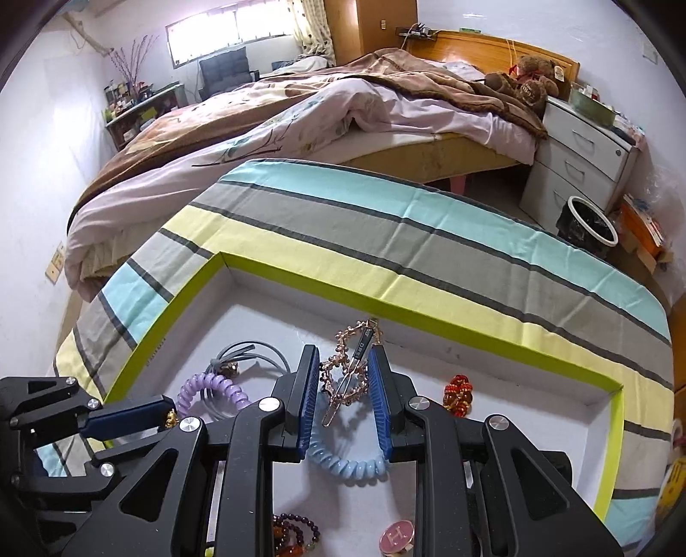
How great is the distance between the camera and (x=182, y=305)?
0.149 meters

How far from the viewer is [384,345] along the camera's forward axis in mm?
145

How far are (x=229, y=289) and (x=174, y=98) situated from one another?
101.55 inches

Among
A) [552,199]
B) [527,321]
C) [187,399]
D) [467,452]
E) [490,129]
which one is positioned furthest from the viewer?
[552,199]

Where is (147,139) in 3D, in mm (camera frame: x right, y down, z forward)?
(-737, -563, 681)

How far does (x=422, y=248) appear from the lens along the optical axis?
0.632 feet

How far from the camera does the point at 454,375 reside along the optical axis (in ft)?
0.422

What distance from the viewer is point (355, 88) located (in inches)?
20.22

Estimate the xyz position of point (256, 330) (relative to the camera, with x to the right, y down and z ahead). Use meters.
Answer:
(-0.054, 0.028, 0.161)

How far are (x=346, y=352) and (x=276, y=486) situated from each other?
0.271ft

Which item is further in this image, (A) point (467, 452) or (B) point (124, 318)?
(B) point (124, 318)

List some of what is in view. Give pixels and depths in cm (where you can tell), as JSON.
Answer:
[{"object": "nightstand", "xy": [579, 150]}, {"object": "pink-charm tie", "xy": [397, 534]}, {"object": "green-rimmed white tray", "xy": [386, 311], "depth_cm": 13.3}, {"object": "blue coil tie", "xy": [347, 465]}, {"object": "red ornament", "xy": [459, 394], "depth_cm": 11.8}, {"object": "bin", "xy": [588, 223]}]

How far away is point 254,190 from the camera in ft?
0.884

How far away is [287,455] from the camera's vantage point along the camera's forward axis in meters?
0.066

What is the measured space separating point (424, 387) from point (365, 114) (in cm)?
67.8

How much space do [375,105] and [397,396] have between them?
2.335 ft

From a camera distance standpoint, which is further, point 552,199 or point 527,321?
point 552,199

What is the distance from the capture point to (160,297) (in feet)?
0.612
